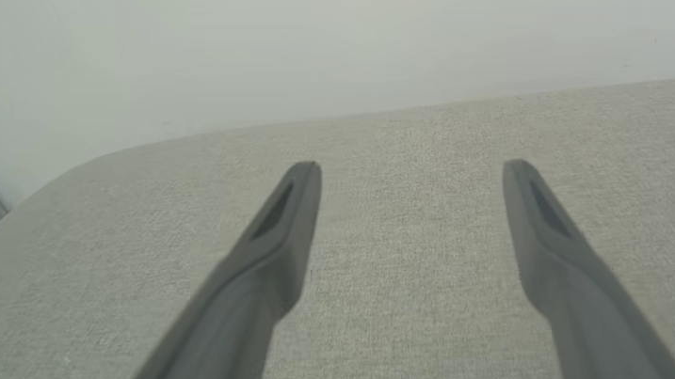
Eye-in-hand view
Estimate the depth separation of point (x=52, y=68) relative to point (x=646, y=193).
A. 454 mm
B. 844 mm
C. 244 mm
A
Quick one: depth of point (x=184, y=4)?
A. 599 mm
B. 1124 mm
A
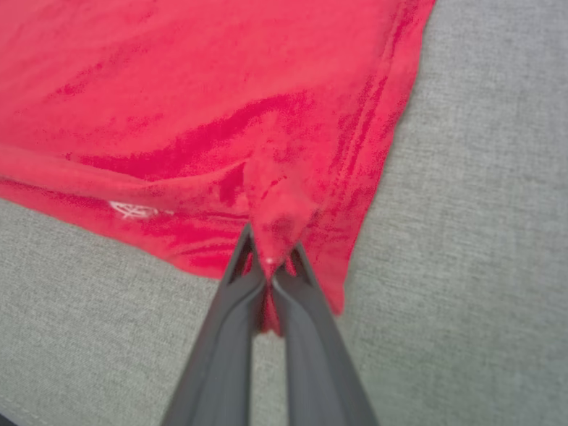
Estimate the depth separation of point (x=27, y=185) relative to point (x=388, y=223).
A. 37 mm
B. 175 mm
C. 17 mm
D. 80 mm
A
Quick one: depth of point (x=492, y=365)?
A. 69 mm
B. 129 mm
B
